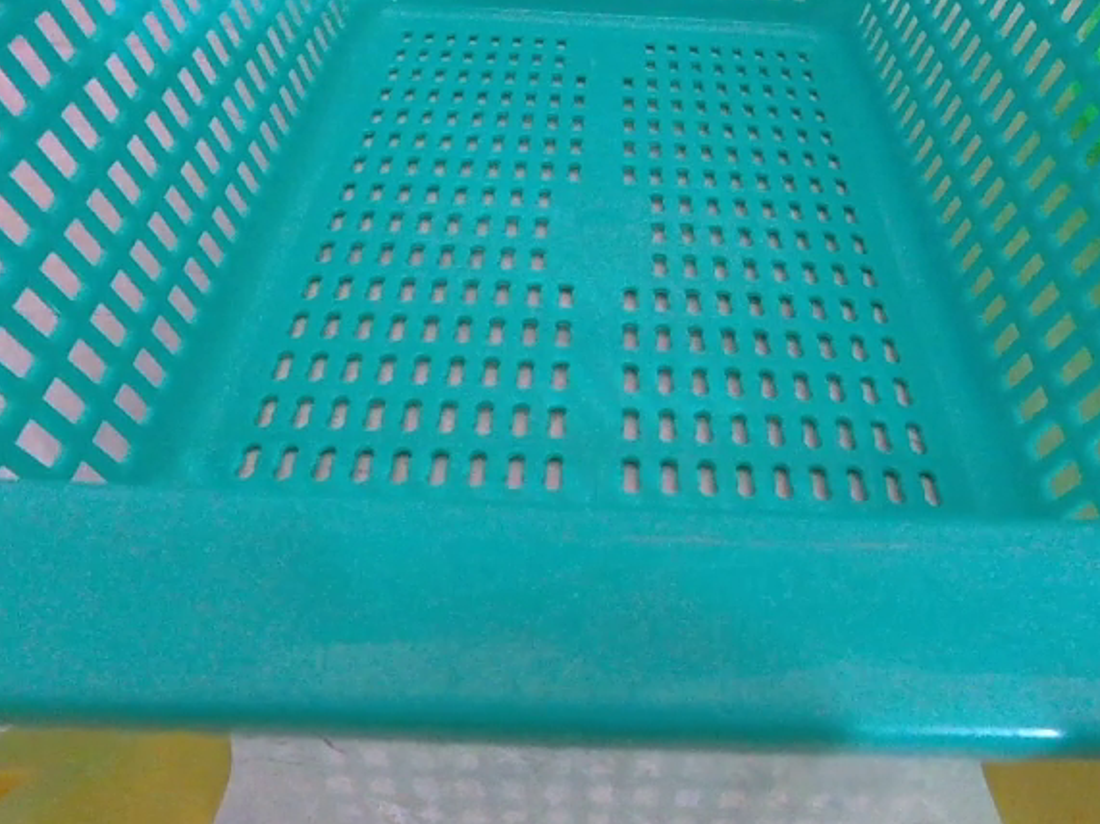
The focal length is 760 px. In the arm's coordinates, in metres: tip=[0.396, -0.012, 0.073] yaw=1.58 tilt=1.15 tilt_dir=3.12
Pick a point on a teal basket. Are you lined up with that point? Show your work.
Teal basket: pixel (609, 615)
Where the gripper would land if lowered straight down: (604, 727)
Gap right in the image ≈ -0.002 m
Gap up in the image ≈ -0.002 m
Image right, in the arm's axes = (cos(yaw), sin(yaw)) = (cos(1.58), sin(1.58)) = (-0.009, 1.000)
Image up, in the arm's axes = (-sin(yaw), cos(yaw)) = (-1.000, -0.009)
Move = gap right · image right + gap up · image up = -0.002 · (-0.009, 1.000) + (-0.002) · (-1.000, -0.009) = (0.002, -0.002) m
Target = tip + move = (0.396, -0.012) + (0.002, -0.002) = (0.398, -0.014) m
Distance to move = √(0.002² + (-0.002)²) = 0.003 m
Lined up (within 0.02 m)? 0.003 < 0.02, so yes
